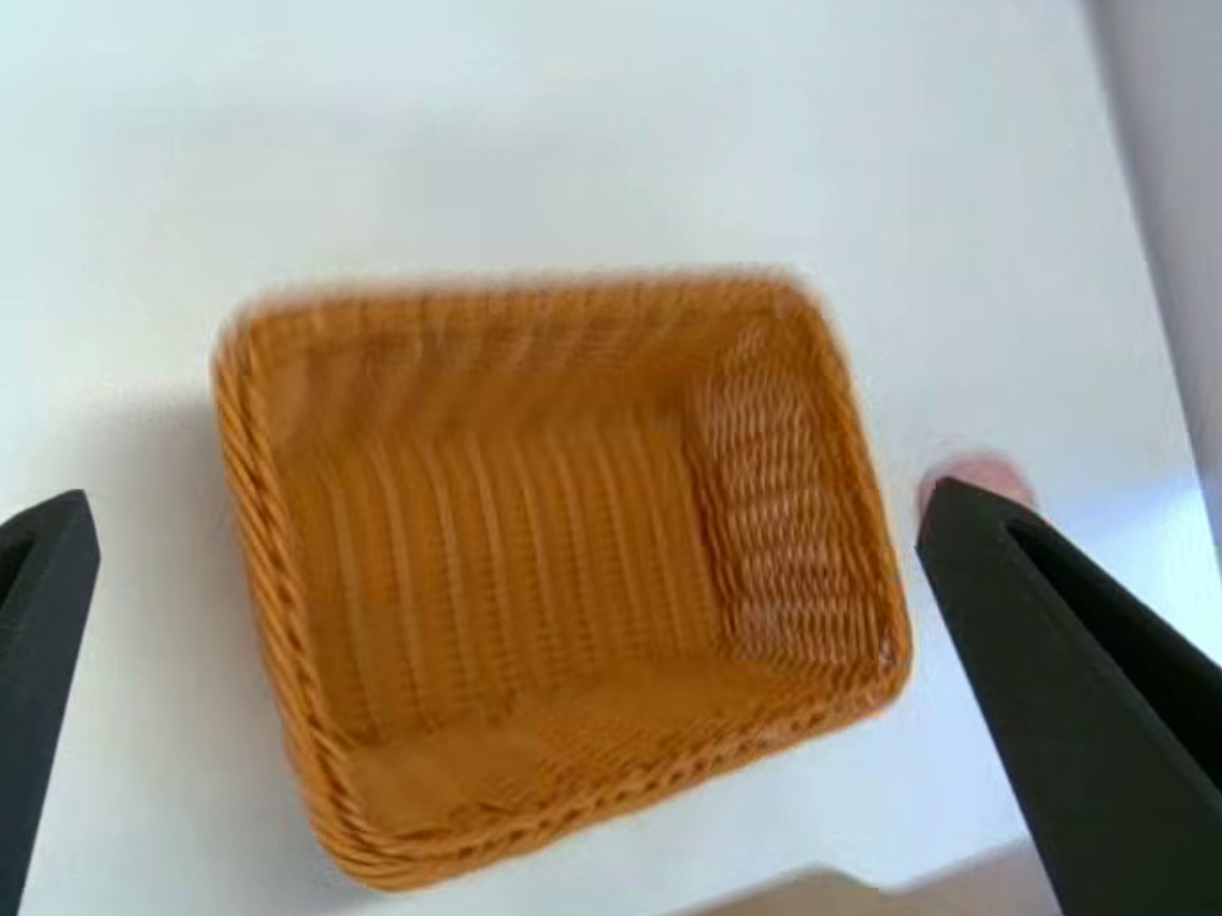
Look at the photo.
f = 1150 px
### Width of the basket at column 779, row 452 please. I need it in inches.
roughly 7.9 inches

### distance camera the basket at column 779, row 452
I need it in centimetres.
roughly 51.9 centimetres

